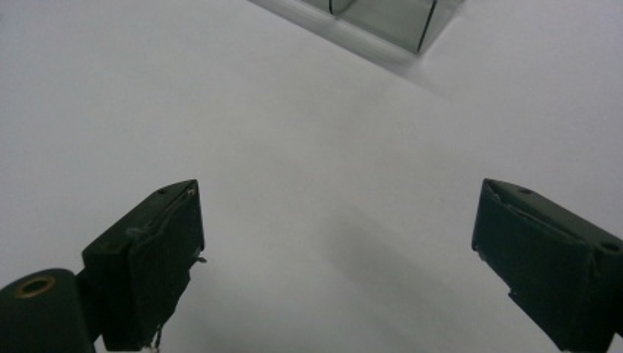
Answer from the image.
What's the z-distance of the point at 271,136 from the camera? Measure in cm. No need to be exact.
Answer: approx. 18 centimetres
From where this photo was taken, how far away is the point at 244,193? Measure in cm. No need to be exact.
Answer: approx. 17 centimetres
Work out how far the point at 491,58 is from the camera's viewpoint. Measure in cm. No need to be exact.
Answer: approx. 19 centimetres
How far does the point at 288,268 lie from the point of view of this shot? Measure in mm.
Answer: approx. 149 millimetres
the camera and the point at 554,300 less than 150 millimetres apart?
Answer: yes
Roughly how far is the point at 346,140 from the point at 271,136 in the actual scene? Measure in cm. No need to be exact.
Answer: approx. 4 centimetres
